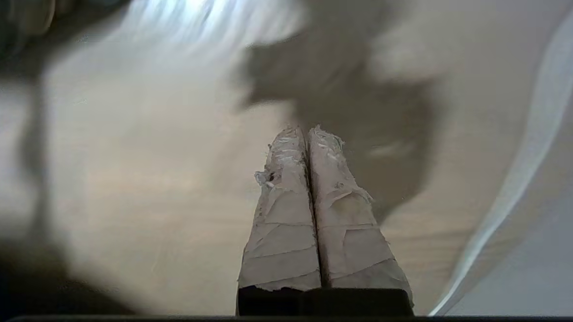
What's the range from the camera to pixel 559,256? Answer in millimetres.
About 427mm from the camera.
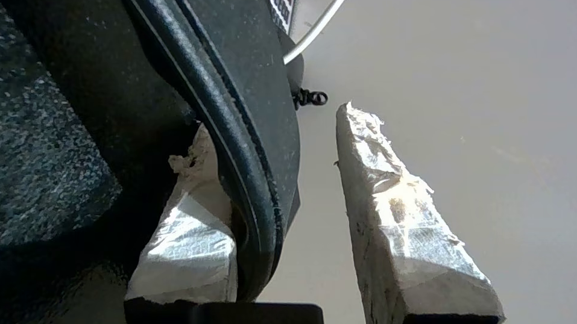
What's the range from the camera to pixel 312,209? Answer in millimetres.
About 456mm from the camera.
